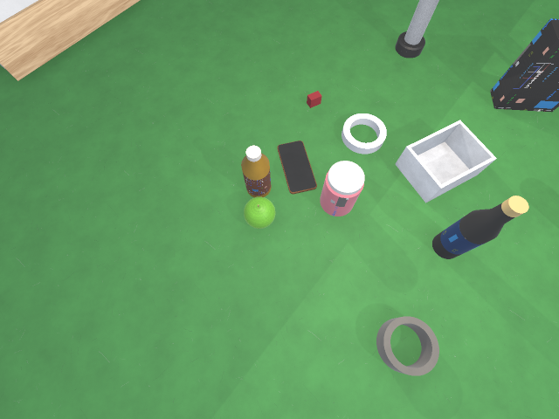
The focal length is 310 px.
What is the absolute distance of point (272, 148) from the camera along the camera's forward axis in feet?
2.609

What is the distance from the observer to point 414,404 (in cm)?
57.4

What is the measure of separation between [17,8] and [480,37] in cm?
138.9

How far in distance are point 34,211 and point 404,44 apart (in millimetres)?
1067

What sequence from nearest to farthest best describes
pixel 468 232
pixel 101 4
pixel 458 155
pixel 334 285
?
pixel 468 232 < pixel 334 285 < pixel 458 155 < pixel 101 4

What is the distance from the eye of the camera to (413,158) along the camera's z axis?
70.0cm

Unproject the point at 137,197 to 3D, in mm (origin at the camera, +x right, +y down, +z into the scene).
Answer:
(-342, -28, 744)

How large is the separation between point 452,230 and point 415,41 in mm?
586

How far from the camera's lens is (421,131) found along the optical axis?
2.668 feet

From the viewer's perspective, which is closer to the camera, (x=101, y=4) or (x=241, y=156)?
(x=241, y=156)

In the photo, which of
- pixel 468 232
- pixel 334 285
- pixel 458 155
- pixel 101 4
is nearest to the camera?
pixel 468 232

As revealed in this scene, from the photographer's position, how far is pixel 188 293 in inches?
25.80

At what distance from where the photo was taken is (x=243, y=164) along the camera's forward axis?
0.644m

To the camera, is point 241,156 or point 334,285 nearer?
point 334,285

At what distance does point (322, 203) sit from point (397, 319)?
28.3 cm

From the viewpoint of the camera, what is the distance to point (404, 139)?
0.804m

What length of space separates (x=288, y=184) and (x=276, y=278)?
0.226 metres

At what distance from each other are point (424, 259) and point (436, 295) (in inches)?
3.04

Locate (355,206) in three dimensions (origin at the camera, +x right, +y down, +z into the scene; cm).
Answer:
(17.9, -0.7, 73.1)

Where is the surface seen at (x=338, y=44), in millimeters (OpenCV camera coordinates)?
(180, -504, 941)

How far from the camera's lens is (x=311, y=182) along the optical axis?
74.7cm

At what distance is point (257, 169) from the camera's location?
0.633m
